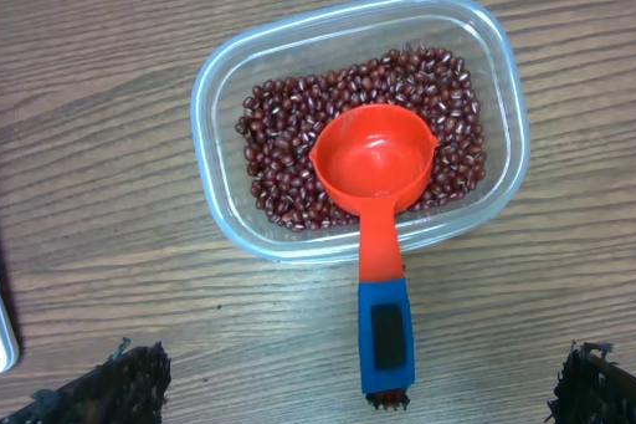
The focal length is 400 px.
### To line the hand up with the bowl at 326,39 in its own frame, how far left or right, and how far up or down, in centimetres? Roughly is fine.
left by 2 cm, up by 7 cm

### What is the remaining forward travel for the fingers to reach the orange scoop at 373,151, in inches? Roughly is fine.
approx. 6 in

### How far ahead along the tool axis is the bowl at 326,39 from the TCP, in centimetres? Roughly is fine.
approx. 15 cm

